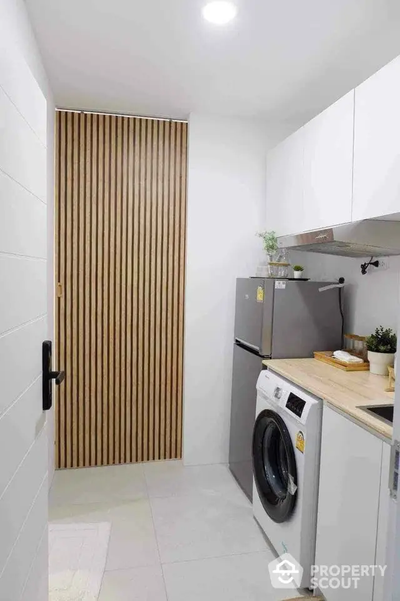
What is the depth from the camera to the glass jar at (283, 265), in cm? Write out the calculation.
Edges: (283, 248), (283, 278)
Real size across the line of sight ≈ 21.2 cm
Size in the image = 278 - 248 = 30 px
Focal length ≈ 420 px
Distance = focal length × real size / size in the image = 420 × 21.2 / 30 = 296.8 cm
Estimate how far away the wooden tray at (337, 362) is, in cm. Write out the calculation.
Edges: (313, 354), (368, 369)
Real size across the line of sight ≈ 33.4 cm
Size in the image = √((368 - 313)² + (369 - 354)²) = 57 px
Distance = focal length × real size / size in the image = 420 × 33.4 / 57 = 246.1 cm
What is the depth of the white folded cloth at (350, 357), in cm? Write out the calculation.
Edges: (332, 352), (363, 362)
Real size across the line of sight ≈ 18.8 cm
Size in the image = √((363 - 332)² + (362 - 352)²) = 33 px
Distance = focal length × real size / size in the image = 420 × 18.8 / 33 = 239.3 cm
